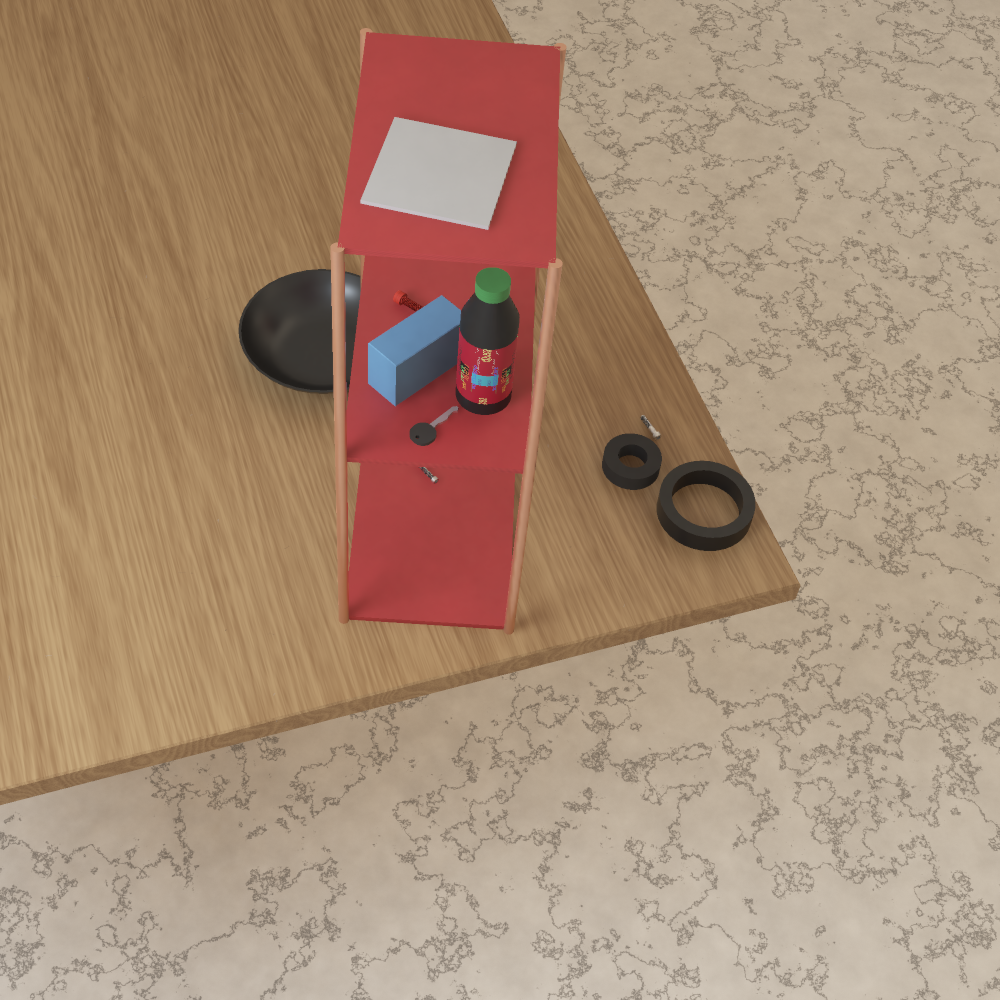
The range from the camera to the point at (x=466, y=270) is 1.62 m.
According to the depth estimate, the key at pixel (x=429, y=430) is 1.49 m from the camera.
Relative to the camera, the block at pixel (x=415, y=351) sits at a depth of 1.48 m.
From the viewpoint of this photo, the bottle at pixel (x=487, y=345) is 1.44 m away.
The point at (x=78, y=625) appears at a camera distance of 1.65 m.
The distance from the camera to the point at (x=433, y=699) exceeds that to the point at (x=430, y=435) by 1.17 m.
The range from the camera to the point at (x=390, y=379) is 1.49 m.
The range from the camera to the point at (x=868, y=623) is 2.80 m.
